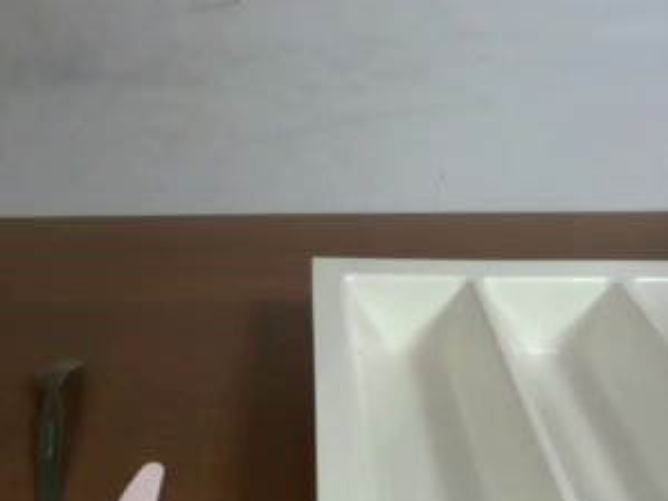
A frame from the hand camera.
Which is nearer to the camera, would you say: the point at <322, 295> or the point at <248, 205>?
point at <322, 295>

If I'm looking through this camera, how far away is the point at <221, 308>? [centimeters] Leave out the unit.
47.8

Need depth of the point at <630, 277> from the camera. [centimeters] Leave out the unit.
42.9

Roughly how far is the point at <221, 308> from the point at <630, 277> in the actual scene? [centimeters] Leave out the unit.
24.6

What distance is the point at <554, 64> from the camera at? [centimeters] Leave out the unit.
59.3

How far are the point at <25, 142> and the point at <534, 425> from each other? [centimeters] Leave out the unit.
45.3

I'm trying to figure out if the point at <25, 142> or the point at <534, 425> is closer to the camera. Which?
point at <534, 425>

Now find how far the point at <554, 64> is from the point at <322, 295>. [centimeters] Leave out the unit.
31.1

